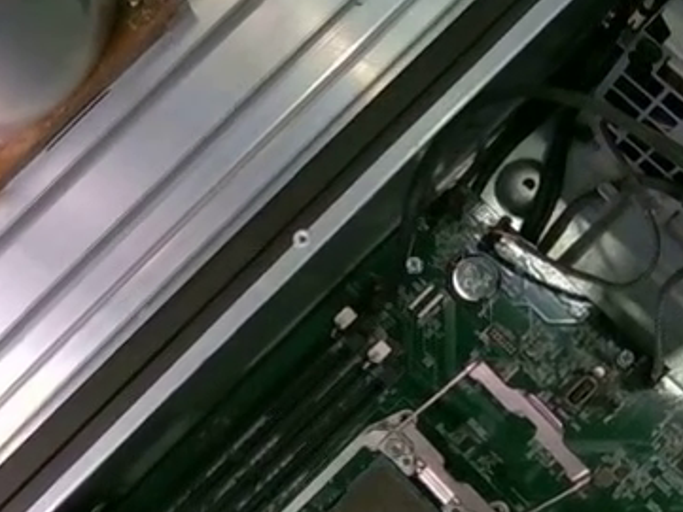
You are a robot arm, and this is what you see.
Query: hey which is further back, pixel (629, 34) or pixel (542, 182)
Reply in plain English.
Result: Of pixel (629, 34) and pixel (542, 182), the one farther from the camera is pixel (542, 182).
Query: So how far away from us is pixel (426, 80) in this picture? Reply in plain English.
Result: The z-distance from the camera to pixel (426, 80) is 20.4 cm.
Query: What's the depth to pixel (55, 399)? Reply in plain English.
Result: The camera sees pixel (55, 399) at a depth of 35.7 cm.
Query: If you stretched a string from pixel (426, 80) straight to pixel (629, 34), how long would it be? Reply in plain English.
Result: The distance from pixel (426, 80) to pixel (629, 34) is 13.5 cm.
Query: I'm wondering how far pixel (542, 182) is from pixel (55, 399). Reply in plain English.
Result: As the crow flies, pixel (55, 399) to pixel (542, 182) is 25.7 cm.
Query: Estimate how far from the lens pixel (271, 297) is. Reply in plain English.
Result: In camera coordinates, pixel (271, 297) has a depth of 19.8 cm.
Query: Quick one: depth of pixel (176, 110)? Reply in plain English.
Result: By my estimate, pixel (176, 110) is 38.7 cm from the camera.
